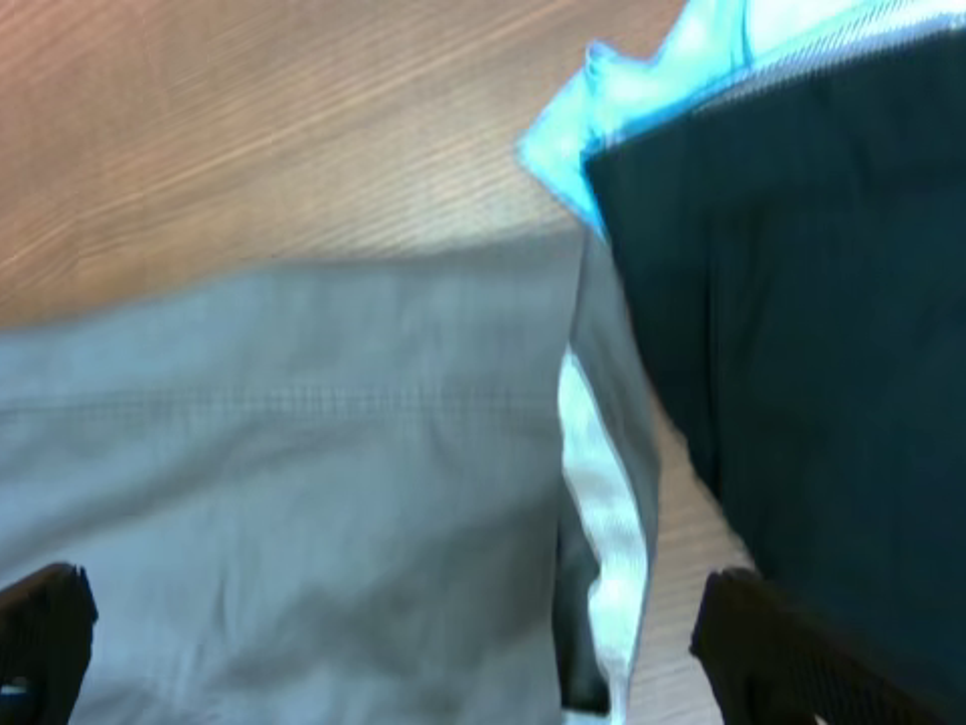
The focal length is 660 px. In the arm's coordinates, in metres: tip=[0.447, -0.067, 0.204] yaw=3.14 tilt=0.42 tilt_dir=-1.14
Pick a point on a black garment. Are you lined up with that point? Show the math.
Black garment: pixel (824, 212)
Spot straight below the gripper: (481, 414)
Gap right in the image ≈ 0.134 m
Gap up in the image ≈ 0.085 m
Image right, in the arm's axes = (cos(yaw), sin(yaw)) = (cos(3.14), sin(3.14)) = (-1.000, 0.002)
Image up, in the arm's axes = (-sin(yaw), cos(yaw)) = (-0.002, -1.000)
Move = gap right × image right + gap up × image up = 0.134 × (-1.000, 0.002) + 0.085 × (-0.002, -1.000) = (-0.134, -0.085) m
Target = tip + move = (0.447, -0.067) + (-0.134, -0.085) = (0.313, -0.152) m
Length of the move = √((-0.134)² + (-0.085)²) = 0.159 m
Lined up (within 0.02 m)? 0.159 ≥ 0.02, so no
